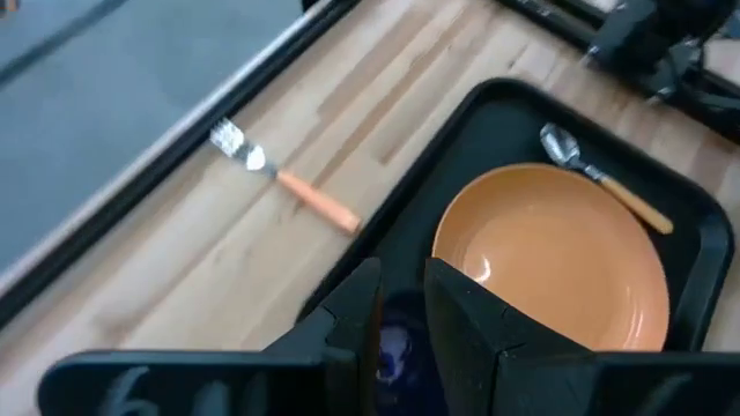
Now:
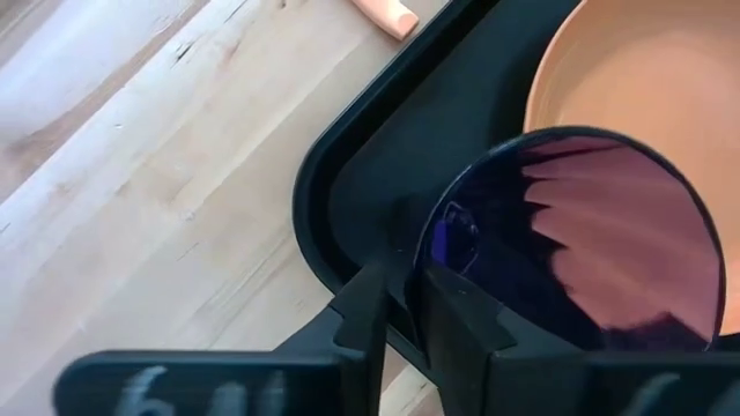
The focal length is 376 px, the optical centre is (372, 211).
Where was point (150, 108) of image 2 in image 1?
[199, 292]
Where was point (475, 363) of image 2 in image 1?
on the gripper
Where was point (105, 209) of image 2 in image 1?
hidden
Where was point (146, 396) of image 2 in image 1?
on the gripper
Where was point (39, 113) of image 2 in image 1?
[130, 304]
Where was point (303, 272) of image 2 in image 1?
hidden
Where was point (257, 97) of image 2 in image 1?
[266, 277]
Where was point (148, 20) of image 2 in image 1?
[200, 239]
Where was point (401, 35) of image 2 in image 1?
[352, 231]
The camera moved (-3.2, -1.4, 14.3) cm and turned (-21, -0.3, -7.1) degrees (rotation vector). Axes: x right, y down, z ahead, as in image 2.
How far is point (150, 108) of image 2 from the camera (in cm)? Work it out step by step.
In image 1: (199, 292)
Lens distortion: small
Corrected for the turn = (199, 292) rotated by (21, 0.3, 7.1) degrees = (201, 131)
Disparity in x = 201 - 150 = 51 px
Pixels from centre = 201 - 372 = -171 px
Depth = (focal length * move right - pixels from centre * move ahead) / disparity = (376 * (-3.2) - (-171) * 14.3) / 51 = (-1203.2 - (-2445.3)) / 51 = 1242.1 / 51 = 24.4 cm
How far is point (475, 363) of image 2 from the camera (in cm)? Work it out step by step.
In image 1: it moves with the camera, so can't triangulate
Depth by eye: about 6.6 cm
